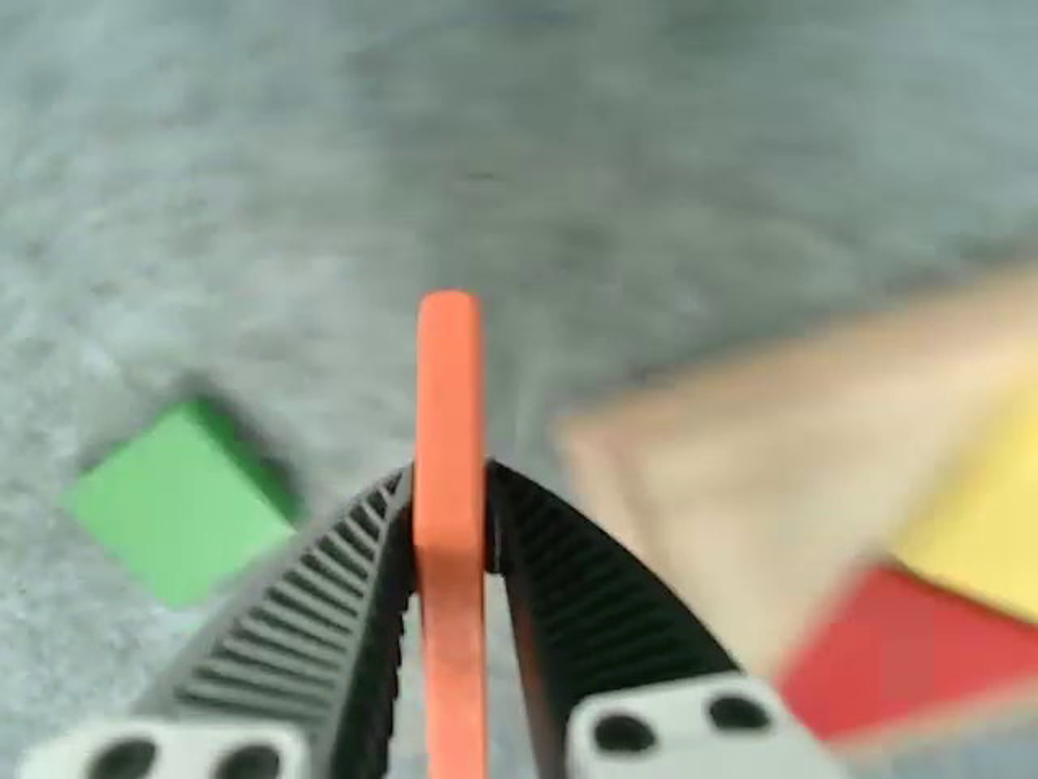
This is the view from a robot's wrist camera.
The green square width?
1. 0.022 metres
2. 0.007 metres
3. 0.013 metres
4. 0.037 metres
4. 0.037 metres
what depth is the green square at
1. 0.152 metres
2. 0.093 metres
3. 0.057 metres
1. 0.152 metres
